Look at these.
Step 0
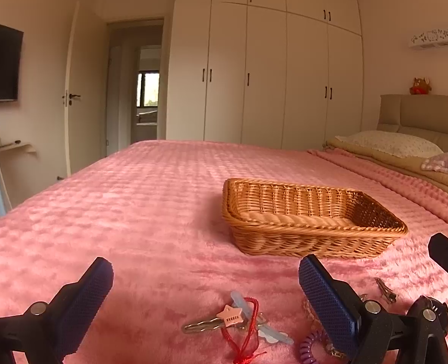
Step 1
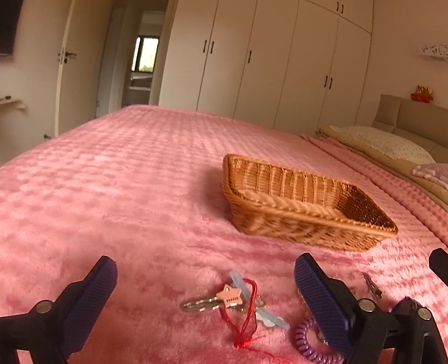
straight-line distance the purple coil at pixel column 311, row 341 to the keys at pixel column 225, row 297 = 0.09 metres
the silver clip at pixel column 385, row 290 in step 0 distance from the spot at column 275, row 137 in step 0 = 2.13 metres
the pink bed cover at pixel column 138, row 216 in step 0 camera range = 0.38 metres
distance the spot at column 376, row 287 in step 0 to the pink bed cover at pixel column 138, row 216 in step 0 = 0.38 metres
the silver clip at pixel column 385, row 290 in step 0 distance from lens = 0.22 metres
